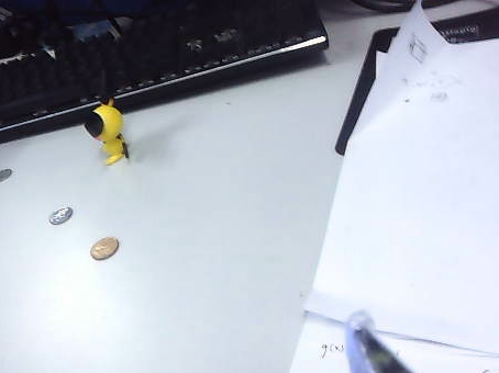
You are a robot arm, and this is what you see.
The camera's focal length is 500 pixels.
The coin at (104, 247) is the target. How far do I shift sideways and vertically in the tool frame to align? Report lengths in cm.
The sideways and vertical offset from the gripper's axis to the coin at (104, 247) is 6.1 centimetres to the left and 16.3 centimetres down.
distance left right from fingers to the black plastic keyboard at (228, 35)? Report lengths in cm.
2.7 centimetres to the right to line up with the black plastic keyboard at (228, 35).
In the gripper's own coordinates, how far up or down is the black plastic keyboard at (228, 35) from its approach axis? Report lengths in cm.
The TCP, moving up or down in the gripper's frame to center on the black plastic keyboard at (228, 35), needs to go 8.9 centimetres down.
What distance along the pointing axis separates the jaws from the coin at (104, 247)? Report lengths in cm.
Something like 19.1 centimetres.
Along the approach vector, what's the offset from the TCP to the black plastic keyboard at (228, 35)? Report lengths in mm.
412 millimetres along the approach axis.
